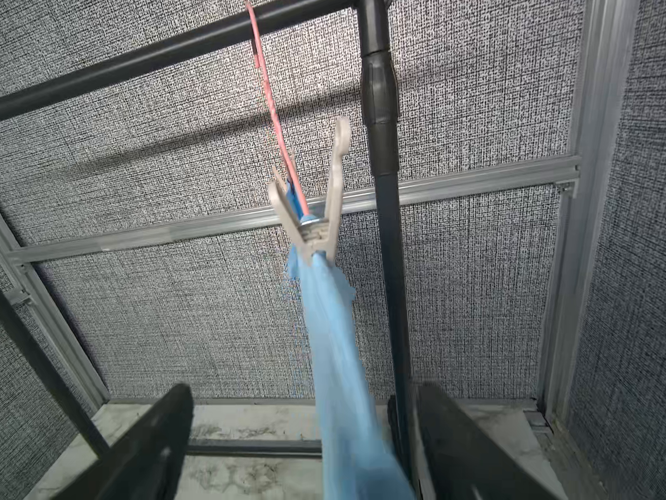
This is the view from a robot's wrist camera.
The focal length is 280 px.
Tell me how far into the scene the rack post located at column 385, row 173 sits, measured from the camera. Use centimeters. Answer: Approximately 25.6 centimetres.
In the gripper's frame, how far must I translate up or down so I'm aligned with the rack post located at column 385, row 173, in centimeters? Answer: Go 2.7 centimetres up.
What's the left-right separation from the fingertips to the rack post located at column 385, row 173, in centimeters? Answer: From here, 7.1 centimetres right.
